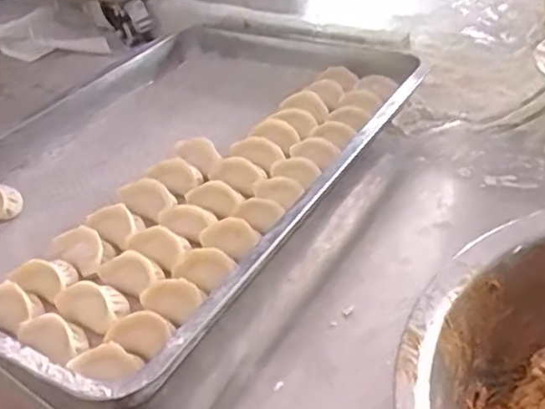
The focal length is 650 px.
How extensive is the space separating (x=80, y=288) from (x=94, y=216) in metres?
0.09

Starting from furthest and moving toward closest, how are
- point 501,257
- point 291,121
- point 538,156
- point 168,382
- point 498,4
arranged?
point 498,4, point 291,121, point 538,156, point 168,382, point 501,257

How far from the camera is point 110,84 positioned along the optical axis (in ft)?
2.43

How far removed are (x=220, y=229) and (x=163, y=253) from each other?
4.7 centimetres

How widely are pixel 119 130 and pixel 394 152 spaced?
0.30m

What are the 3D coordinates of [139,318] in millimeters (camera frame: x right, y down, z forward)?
(-88, 75, 432)

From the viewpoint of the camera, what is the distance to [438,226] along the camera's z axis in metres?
0.52

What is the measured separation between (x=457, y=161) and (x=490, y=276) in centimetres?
23.9

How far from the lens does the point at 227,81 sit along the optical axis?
77.2 cm

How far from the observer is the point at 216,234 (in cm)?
51.1

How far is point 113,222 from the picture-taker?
53.8cm

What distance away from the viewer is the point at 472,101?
659 millimetres

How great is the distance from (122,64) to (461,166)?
0.41 metres

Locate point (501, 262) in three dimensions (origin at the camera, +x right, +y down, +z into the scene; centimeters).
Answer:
(12.7, 3.2, 36.3)

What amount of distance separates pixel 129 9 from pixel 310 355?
23.71 inches

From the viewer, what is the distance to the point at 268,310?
48.7 cm

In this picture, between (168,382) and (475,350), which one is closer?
(475,350)

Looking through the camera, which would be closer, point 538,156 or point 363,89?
point 538,156

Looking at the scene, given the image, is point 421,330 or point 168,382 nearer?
point 421,330

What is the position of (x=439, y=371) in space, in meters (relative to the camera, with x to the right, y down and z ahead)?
(0.081, 0.081, 0.319)

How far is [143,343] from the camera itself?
0.43m

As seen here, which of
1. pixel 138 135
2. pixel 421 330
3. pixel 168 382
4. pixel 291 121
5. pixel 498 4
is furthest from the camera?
pixel 498 4

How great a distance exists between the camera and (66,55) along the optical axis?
90.7cm
